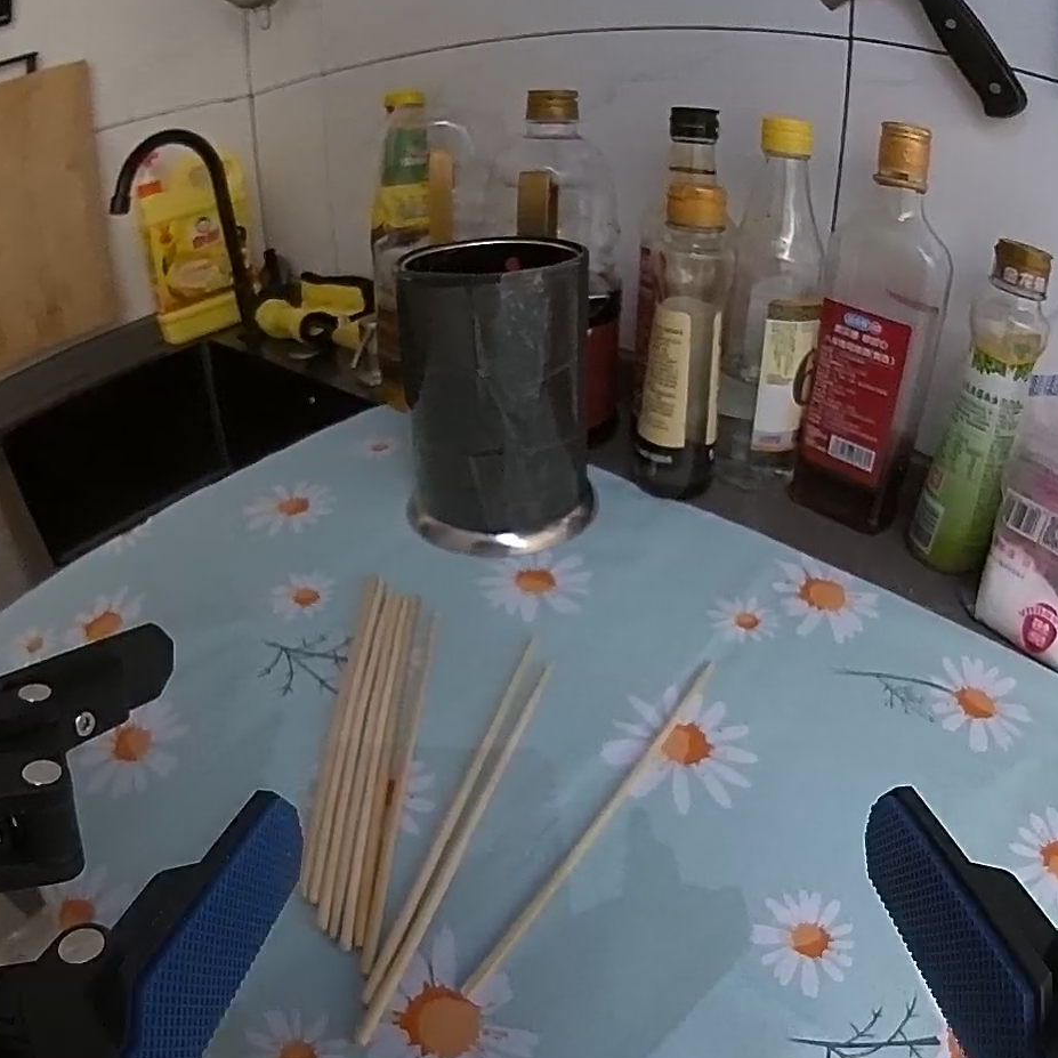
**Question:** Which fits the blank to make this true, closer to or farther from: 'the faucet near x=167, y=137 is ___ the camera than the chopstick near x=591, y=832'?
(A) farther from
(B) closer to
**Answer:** (A)

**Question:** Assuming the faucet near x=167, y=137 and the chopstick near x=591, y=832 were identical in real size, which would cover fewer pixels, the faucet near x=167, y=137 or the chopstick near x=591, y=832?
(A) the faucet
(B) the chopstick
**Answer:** (A)

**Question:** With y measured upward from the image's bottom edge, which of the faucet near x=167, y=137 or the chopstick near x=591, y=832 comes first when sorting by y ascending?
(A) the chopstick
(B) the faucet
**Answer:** (A)

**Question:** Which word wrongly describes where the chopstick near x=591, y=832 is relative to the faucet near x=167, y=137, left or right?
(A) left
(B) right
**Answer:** (A)

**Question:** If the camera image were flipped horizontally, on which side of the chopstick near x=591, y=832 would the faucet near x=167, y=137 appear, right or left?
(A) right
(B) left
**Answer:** (A)

